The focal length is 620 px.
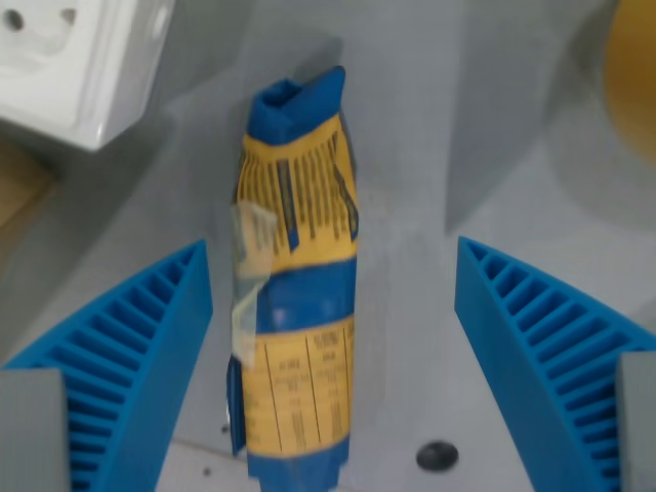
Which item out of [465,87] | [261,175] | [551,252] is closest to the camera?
[261,175]

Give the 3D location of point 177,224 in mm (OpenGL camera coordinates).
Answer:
(-53, 10, -216)

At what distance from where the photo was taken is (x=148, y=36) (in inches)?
6.60

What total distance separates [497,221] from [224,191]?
0.096 m

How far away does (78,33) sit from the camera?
146 millimetres

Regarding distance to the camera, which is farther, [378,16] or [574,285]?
[574,285]

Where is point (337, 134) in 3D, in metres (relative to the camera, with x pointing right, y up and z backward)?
(0.002, 0.035, -0.184)

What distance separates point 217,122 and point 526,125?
101 mm

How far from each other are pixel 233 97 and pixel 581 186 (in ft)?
0.397

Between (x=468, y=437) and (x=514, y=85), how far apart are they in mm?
144

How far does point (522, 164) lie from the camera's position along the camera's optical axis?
0.688ft

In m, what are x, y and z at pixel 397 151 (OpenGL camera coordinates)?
(0.022, 0.034, -0.207)

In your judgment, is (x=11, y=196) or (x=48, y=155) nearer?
(x=11, y=196)

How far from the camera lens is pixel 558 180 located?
0.213 metres

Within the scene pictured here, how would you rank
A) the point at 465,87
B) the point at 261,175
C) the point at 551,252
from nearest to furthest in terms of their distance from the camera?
the point at 261,175 → the point at 465,87 → the point at 551,252

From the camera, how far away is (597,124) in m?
0.205

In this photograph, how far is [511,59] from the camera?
195 mm

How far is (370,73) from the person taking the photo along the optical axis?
19.6cm

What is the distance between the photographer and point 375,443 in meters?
0.261

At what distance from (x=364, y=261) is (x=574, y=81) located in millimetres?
91

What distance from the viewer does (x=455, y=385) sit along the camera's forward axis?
0.249m

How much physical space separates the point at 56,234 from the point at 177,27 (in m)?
0.084
